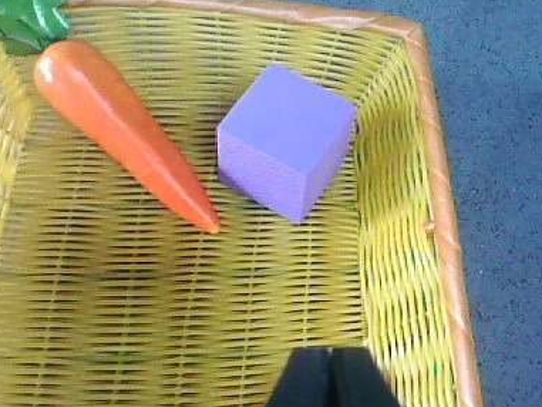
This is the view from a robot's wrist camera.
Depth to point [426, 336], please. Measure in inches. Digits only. 14.4
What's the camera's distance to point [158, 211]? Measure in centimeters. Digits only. 43.5
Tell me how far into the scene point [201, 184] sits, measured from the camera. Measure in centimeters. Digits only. 42.8
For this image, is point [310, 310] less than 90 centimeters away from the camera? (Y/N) Y
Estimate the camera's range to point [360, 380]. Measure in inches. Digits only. 3.8
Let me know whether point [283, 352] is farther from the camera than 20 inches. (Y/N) N
